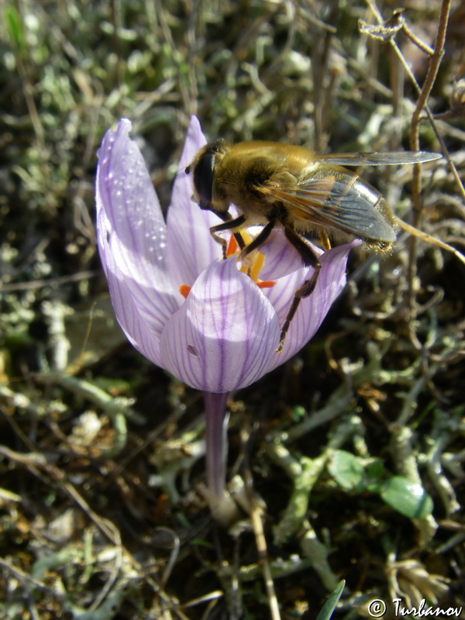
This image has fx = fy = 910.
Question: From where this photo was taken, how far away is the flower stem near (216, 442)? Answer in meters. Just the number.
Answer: 0.065

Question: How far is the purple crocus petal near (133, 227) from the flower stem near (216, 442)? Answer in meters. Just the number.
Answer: 0.017

